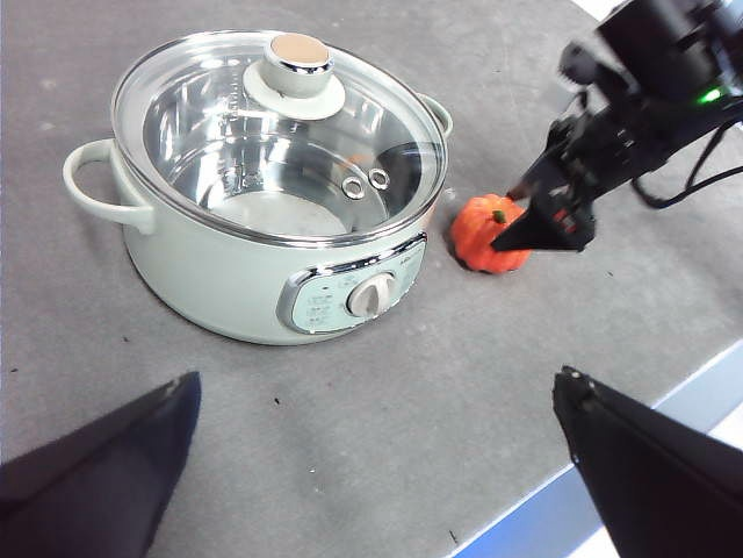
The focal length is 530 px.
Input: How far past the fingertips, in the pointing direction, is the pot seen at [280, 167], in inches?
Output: The pot seen at [280, 167] is 15.6in ahead.
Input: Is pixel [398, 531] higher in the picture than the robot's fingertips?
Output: No.
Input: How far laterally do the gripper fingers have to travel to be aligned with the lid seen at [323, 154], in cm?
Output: Just about 5.3cm left.
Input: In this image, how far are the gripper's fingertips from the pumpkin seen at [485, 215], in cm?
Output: It's 40.1cm.
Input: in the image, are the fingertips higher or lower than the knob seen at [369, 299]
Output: The fingertips are lower in the image.
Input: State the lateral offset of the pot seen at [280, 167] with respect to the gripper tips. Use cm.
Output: 9.6cm left or so.
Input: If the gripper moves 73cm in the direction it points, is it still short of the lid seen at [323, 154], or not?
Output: no
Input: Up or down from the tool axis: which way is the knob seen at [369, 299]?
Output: You'd move down.
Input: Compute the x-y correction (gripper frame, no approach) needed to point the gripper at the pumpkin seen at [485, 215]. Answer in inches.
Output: Move the gripper 4.0in right and 1.9in down.
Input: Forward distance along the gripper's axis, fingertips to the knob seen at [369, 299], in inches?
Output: Approximately 9.3in.
